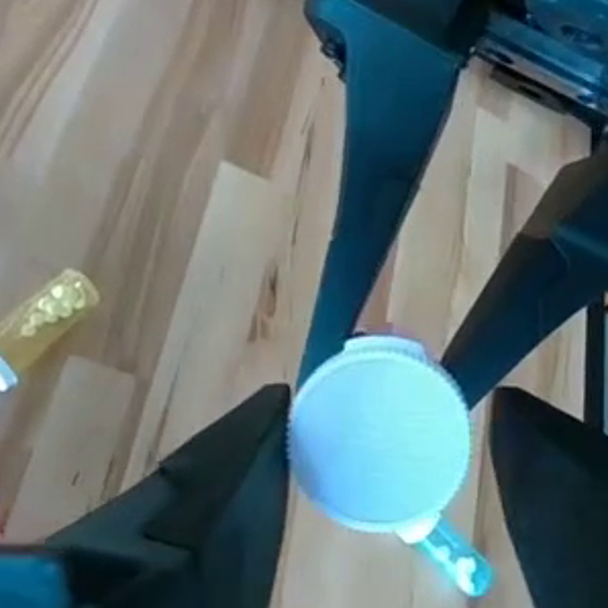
With one ping from a sonar on the camera, would it pick up the echo off the yellow bottle near (1,356) before the one off the white cap near (382,413)?
A) yes
B) no
-> B
If the white cap near (382,413) were pushed straight away from the yellow bottle near (1,356), which way would it move from the camera's view, left or right?
A) right
B) left
-> A
Seen from the camera, which direction should I sweep my arm to get from the white cap near (382,413) over to the yellow bottle near (1,356): right or left?
A) left
B) right
-> A
